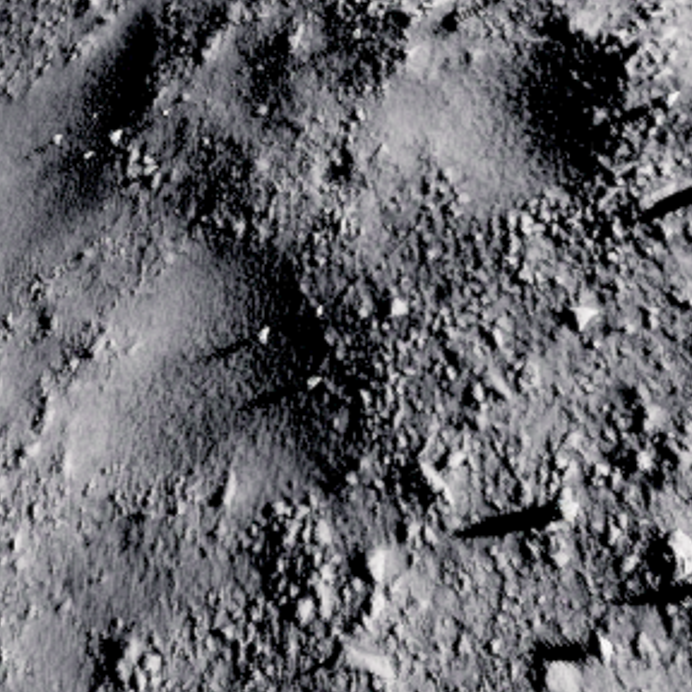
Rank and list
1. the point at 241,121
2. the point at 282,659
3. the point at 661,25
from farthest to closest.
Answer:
1. the point at 241,121
2. the point at 661,25
3. the point at 282,659

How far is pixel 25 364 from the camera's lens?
272cm

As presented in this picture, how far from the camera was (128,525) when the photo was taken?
88.3 inches

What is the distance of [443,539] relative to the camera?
191 centimetres

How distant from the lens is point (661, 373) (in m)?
1.91

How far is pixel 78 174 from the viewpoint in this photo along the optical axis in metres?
3.14

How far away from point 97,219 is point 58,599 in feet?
4.75

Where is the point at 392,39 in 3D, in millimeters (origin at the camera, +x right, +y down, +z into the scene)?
(164, -1142, 2818)

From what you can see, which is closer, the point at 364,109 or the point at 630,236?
the point at 630,236

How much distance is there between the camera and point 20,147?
342cm

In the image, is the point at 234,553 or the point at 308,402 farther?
the point at 308,402

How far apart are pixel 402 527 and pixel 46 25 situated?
11.2 feet

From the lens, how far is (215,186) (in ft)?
9.17

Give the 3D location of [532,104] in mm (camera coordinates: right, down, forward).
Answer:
(578, -767, 2440)

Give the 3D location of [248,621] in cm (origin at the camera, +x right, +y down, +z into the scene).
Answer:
(-26, 70, 198)

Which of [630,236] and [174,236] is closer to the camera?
[630,236]

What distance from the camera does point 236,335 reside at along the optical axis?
7.97 feet

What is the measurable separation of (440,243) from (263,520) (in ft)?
3.13

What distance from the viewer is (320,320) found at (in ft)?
7.67

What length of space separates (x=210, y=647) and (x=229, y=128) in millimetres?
1869

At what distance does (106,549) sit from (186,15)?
242cm

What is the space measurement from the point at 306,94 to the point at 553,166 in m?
1.03

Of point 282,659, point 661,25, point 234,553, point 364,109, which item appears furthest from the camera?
point 364,109
